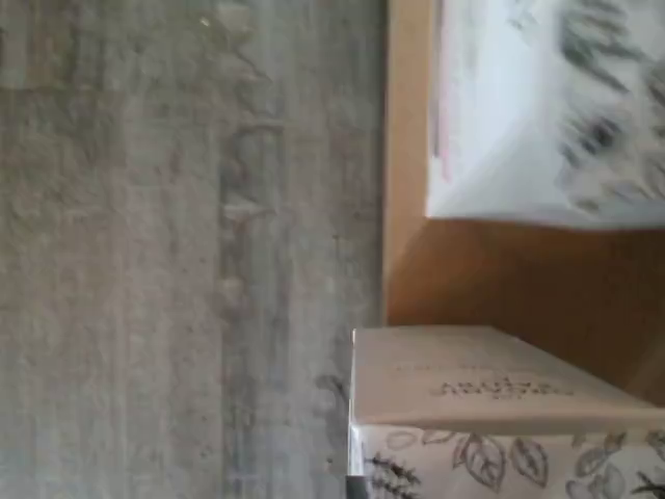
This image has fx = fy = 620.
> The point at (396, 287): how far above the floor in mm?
About 70 millimetres
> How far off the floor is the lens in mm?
About 374 millimetres
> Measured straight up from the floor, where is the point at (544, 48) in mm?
About 246 millimetres
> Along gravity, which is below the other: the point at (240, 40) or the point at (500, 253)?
The point at (240, 40)
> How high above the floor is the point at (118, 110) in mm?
About 0 millimetres
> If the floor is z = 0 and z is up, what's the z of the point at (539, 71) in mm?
About 243 millimetres
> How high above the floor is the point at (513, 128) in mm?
About 223 millimetres
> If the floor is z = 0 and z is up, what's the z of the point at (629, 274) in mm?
About 79 millimetres
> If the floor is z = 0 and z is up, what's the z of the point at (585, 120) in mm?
About 254 millimetres
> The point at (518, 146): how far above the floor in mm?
About 227 millimetres
